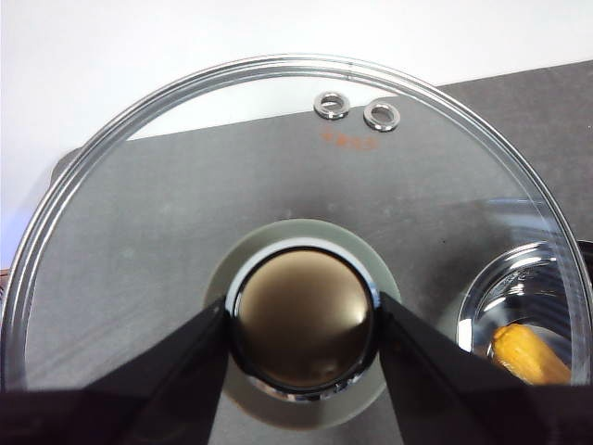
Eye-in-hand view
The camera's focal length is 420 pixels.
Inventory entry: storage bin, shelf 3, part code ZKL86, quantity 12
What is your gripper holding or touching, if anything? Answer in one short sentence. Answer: My gripper's fingers are around the round knob of a glass lid.
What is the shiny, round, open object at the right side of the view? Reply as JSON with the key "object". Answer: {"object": "metal bowl"}
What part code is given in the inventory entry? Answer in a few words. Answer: ZKL86
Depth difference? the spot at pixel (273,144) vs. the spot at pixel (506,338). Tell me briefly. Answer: 28.2 cm, approximately.
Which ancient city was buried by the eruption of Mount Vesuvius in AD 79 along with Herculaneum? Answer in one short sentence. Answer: Pompeii was buried by that eruption.
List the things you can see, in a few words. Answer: Glass lid with knob, metal bowl, orange-yellow item, grey surface
